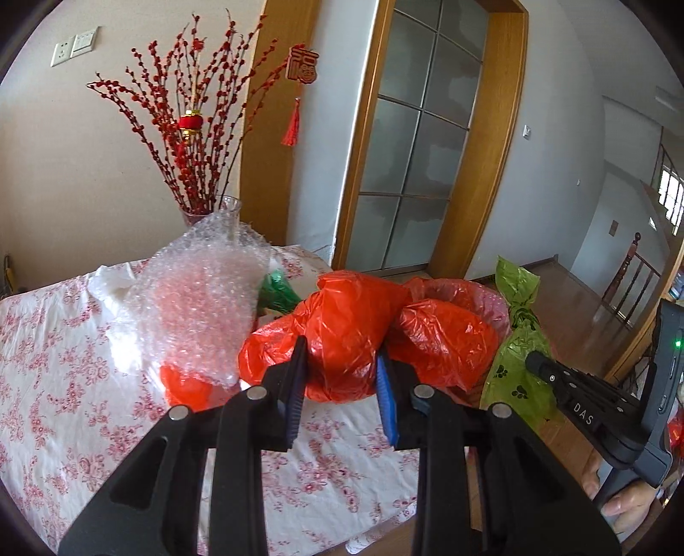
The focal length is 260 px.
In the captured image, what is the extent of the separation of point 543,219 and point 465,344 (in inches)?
105.79

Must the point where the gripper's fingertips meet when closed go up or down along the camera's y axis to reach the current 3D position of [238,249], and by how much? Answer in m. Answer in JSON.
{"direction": "up", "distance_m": 0.067}

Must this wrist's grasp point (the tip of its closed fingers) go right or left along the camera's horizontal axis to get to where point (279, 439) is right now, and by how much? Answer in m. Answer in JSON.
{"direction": "left", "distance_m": 0.017}

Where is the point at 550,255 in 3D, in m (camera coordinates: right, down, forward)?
(2.779, -0.321, 2.640)

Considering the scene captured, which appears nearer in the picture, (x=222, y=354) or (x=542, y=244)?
(x=222, y=354)

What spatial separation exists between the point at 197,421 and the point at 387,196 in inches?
56.49

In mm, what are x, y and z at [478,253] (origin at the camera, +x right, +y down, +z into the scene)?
(944, -174, 1610)

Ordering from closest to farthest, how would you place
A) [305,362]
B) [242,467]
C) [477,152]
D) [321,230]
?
[242,467]
[305,362]
[321,230]
[477,152]

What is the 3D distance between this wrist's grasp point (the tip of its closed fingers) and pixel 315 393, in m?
0.027

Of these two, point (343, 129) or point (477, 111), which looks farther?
point (477, 111)

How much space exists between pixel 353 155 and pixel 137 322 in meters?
0.818

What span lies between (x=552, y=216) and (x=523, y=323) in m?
2.824

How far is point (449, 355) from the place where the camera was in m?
0.109

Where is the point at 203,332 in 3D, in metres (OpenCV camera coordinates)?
(-0.109, 0.042, 0.188)

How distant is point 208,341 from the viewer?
0.604ft

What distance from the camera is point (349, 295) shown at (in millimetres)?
113

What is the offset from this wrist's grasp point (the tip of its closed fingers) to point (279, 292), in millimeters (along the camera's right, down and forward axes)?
(-63, -21, 139)

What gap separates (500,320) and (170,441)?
49.5cm

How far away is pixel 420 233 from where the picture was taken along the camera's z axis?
65.33 inches

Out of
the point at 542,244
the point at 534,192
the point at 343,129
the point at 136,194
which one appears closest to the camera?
the point at 136,194

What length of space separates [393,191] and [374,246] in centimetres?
34.6

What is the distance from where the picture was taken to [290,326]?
0.397 ft

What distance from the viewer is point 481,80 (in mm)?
1098

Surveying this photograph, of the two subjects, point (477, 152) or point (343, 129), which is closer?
point (343, 129)

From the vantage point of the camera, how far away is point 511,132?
108.5 cm

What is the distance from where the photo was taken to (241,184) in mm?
705

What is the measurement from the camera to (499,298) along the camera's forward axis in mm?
406
